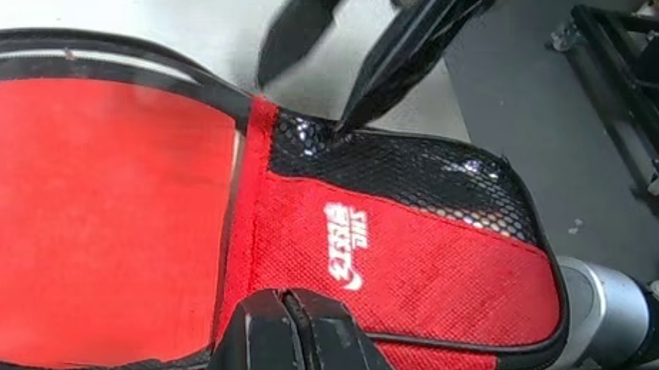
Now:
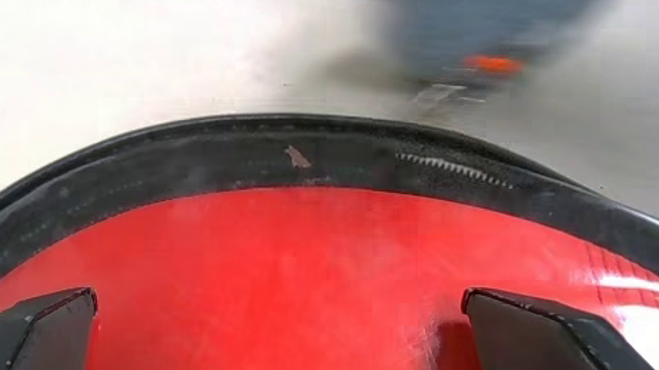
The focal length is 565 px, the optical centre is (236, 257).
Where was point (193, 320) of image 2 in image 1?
[41, 133]
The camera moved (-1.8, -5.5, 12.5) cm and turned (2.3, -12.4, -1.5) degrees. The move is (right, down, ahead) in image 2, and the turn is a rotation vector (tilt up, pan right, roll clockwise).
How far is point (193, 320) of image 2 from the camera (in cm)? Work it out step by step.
Same point in image 1: (41, 133)
Lens distortion: small
Corrected for the turn = (41, 133) rotated by (-2.3, 12.4, 1.5) degrees = (174, 159)
Disparity in y = 159 - 320 = -161 px
Pixels from centre = 159 - 257 = -98 px
Depth = (focal length * move down - pixels from centre * move ahead) / disparity = (565 * (-5.5) - (-98) * 12.5) / (-161) = (-3107.5 - (-1225)) / (-161) = -1882.5 / (-161) = 11.7 cm
